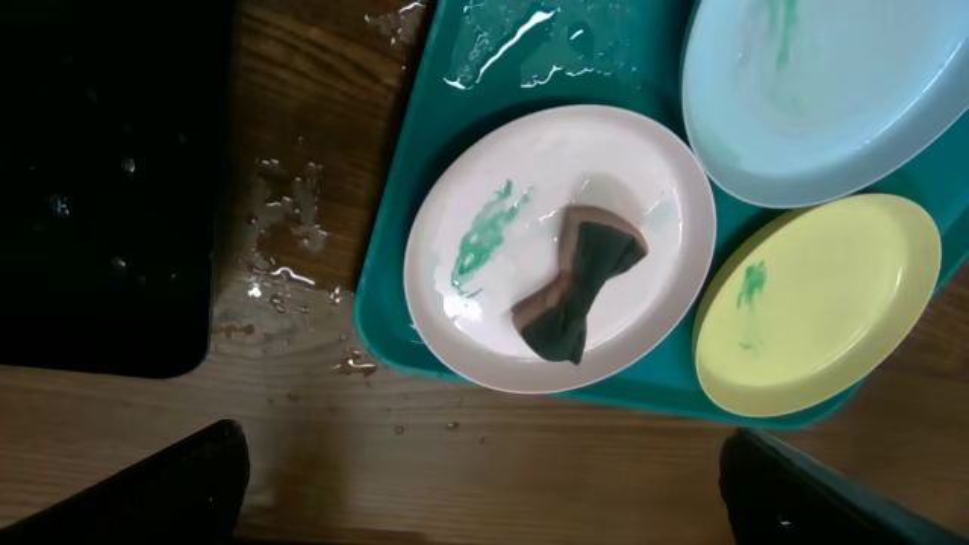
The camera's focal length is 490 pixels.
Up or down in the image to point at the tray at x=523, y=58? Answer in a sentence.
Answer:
Per the wrist feed, pointing the jaws at the tray at x=523, y=58 needs a move up.
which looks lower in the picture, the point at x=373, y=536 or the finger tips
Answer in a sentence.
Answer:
The point at x=373, y=536 is lower in the picture.
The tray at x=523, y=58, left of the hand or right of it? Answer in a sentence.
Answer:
From the hand's current position, the tray at x=523, y=58 is to the right.
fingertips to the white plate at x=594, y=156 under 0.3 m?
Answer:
Yes
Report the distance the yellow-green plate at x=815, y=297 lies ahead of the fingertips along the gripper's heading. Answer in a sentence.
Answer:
The approach-axis offset between the TCP and the yellow-green plate at x=815, y=297 is 0.249 m.
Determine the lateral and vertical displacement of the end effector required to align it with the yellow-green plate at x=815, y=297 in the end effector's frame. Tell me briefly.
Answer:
Move 0.245 m right and 0.104 m down.
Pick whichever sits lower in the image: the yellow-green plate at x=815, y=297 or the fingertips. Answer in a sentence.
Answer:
In the image, the fingertips appear lower than the yellow-green plate at x=815, y=297.
